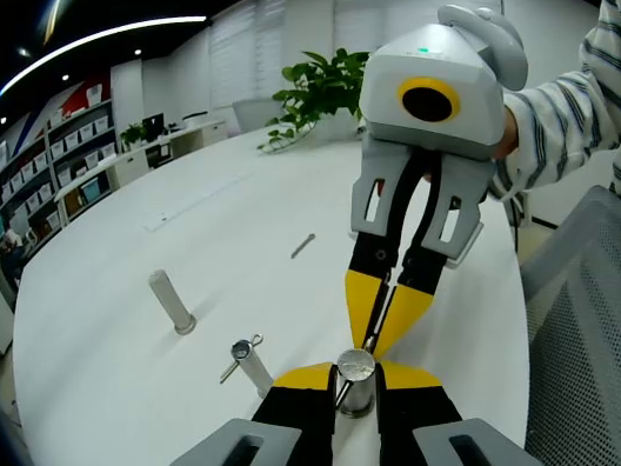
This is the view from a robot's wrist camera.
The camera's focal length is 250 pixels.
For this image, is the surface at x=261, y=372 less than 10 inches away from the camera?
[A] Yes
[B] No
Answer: A
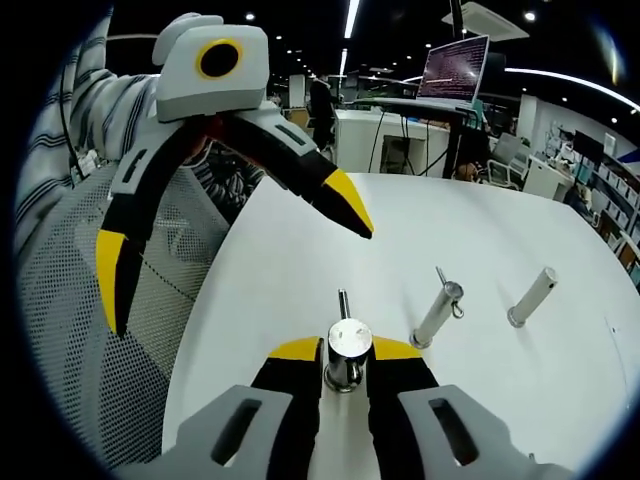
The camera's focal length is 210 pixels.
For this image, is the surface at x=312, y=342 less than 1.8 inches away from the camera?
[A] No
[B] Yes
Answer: A
